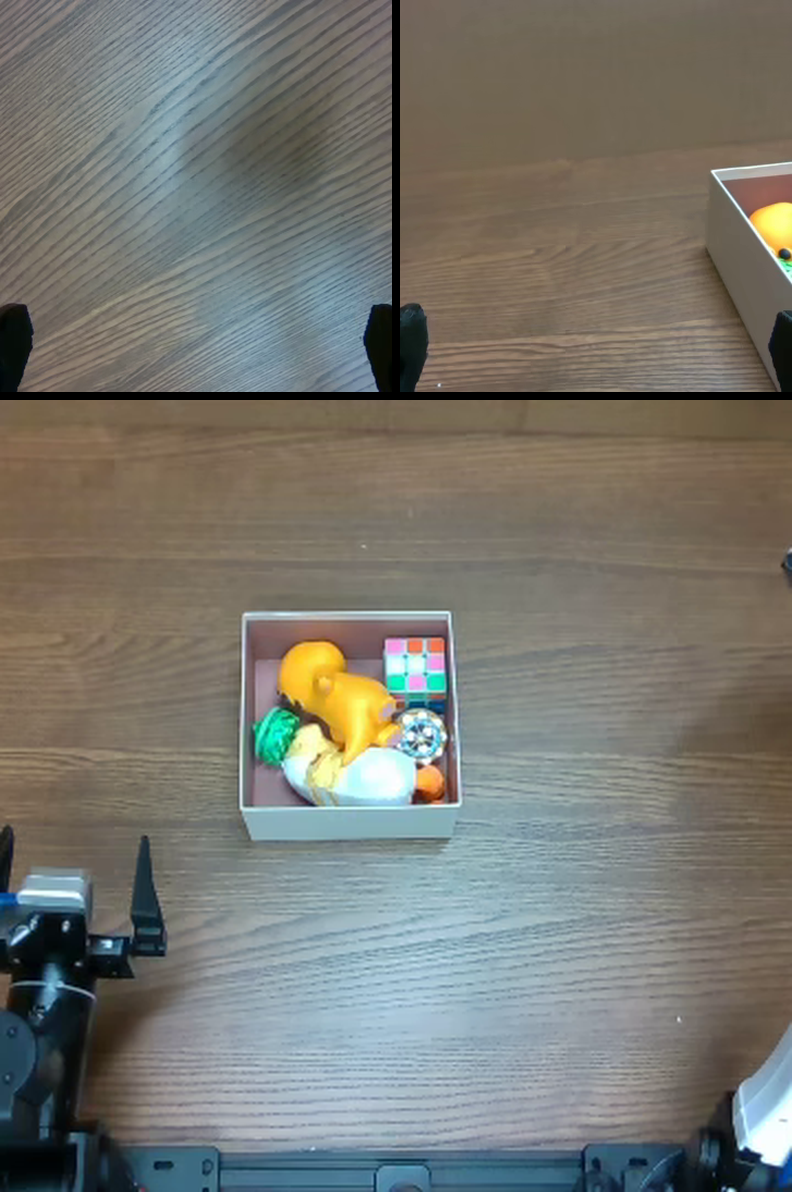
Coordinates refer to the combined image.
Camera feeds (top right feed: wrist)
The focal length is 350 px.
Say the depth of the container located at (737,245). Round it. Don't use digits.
eleven inches
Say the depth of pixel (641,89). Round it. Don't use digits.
twenty-two inches
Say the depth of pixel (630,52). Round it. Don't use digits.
twenty-one inches
